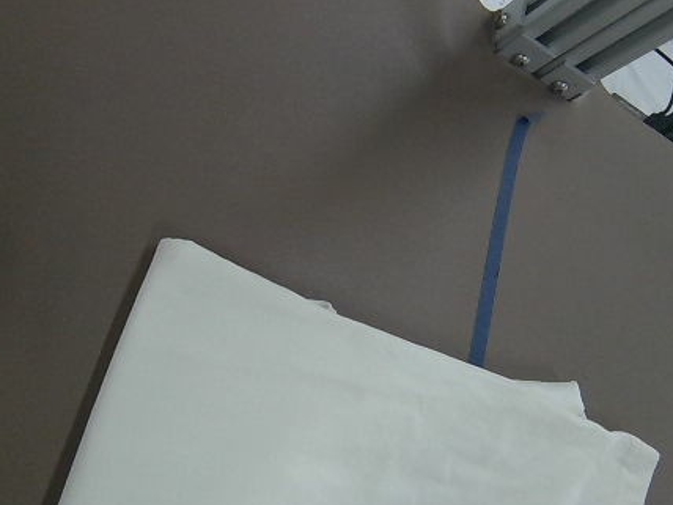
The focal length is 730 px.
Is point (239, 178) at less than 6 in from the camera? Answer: No.
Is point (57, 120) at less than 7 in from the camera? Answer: No.
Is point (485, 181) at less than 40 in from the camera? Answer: Yes.
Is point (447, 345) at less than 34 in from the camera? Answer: Yes.
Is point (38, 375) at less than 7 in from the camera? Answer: No.
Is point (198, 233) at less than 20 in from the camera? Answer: Yes.
